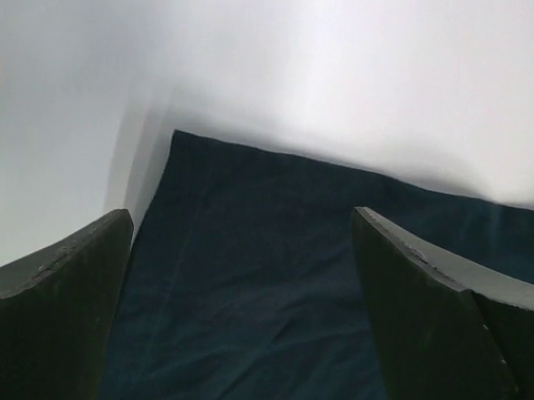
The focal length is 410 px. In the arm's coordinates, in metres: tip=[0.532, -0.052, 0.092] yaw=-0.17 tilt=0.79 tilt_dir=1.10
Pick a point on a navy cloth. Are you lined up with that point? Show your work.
Navy cloth: pixel (242, 320)
Where the gripper would land, going straight down: (201, 183)
Error right in the image: about 0.020 m
Error up in the image: about -0.078 m
Image right, in the arm's axes = (cos(yaw), sin(yaw)) = (cos(-0.17), sin(-0.17)) = (0.986, -0.169)
Image up, in the arm's axes = (-sin(yaw), cos(yaw)) = (0.169, 0.986)
Move = error right * image right + error up * image up = 0.020 * (0.986, -0.169) + (-0.078) * (0.169, 0.986) = (0.007, -0.080) m
Goal = tip + move = (0.532, -0.052) + (0.007, -0.080) = (0.539, -0.132) m
Distance to move = sqrt(0.007^2 + (-0.080)^2) = 0.080 m
Lined up (within 0.02 m)? 0.080 >= 0.02, so no
